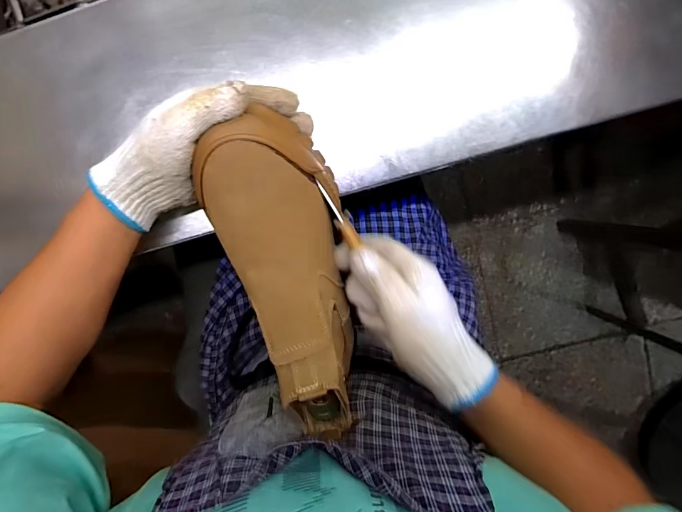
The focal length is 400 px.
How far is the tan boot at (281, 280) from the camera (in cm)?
34.1
